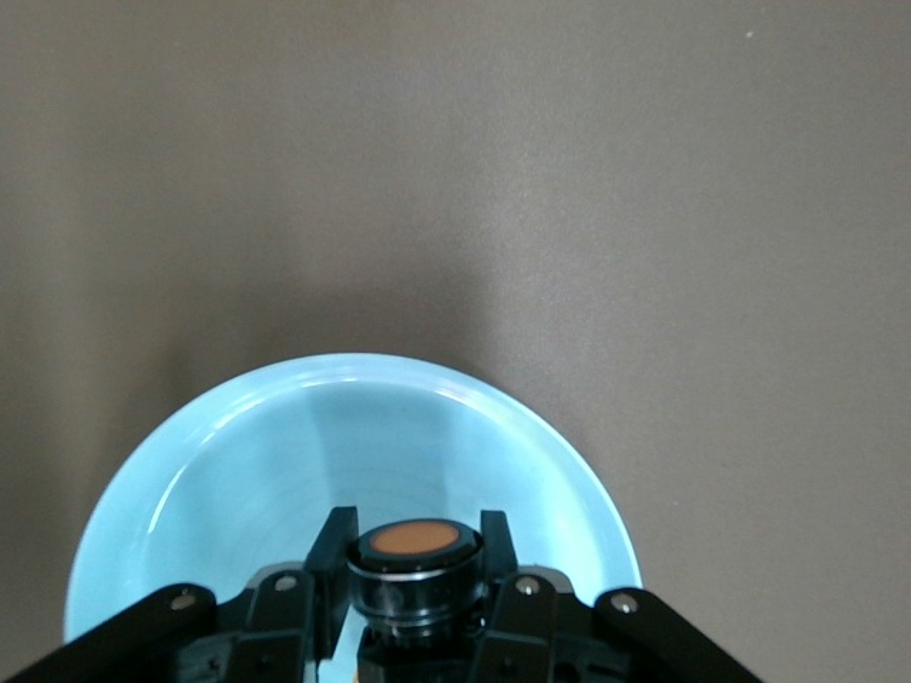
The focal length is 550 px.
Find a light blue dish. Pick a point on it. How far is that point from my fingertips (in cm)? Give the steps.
Where the fingertips would meet: at (422, 544), depth ~ 16.4 cm
Light blue dish: at (225, 494), depth ~ 18.6 cm
Ahead = object depth - fingertip depth = 18.6 - 16.4 = 2.2 cm
Right of the fingertips ~ -6.8 cm
Down from the fingertips ~ -0.9 cm
Distance = sqrt(ahead**2 + right**2 + down**2) = sqrt(2.2**2 + (-6.8)**2 + (-0.9)**2) = 7.2 cm
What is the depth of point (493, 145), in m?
0.18
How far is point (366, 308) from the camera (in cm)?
18.9
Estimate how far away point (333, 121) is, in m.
0.18
